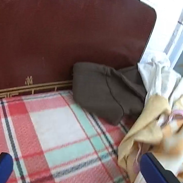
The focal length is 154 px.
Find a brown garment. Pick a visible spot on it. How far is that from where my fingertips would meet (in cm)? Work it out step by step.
Where the fingertips would meet: at (76, 152), depth ~ 13.1 cm
Brown garment: at (102, 94), depth ~ 32.1 cm
Forward = object depth - fingertip depth = 32.1 - 13.1 = 19.0 cm
Right of the fingertips ~ 5.5 cm
Down from the fingertips ~ -7.3 cm
Total distance = sqrt(forward**2 + right**2 + down**2) = sqrt(19.0**2 + 5.5**2 + (-7.3)**2) = 21.1 cm
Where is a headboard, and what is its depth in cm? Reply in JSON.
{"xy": [7, 37], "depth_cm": 21.5}
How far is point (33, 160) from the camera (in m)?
0.23
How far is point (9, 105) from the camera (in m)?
0.29
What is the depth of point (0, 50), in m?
0.23
